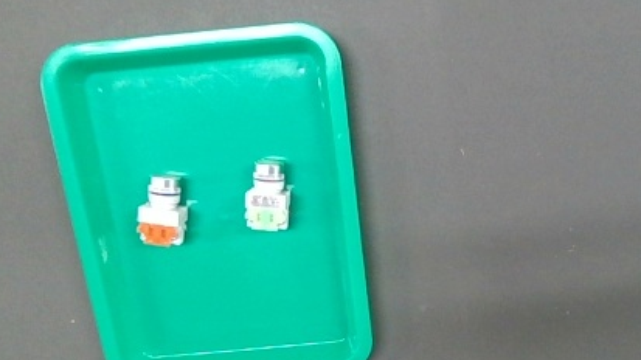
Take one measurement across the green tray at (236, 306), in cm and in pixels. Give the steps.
Real size: about 26.5 cm
Edge pixels: (74, 224), (356, 193)
Size in the image = sqrt((356 - 74)^2 + (224 - 193)^2) = 284 px
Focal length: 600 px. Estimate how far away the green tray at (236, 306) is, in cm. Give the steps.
Distance = focal length * real size / size in the image = 600 * 26.5 / 284 = 56.0 cm
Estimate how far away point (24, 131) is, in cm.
55.8
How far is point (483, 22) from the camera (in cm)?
54.0
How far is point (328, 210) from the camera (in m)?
0.581
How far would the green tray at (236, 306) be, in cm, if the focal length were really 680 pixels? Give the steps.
Distance = focal length * real size / size in the image = 680 * 26.5 / 284 = 63.5 cm
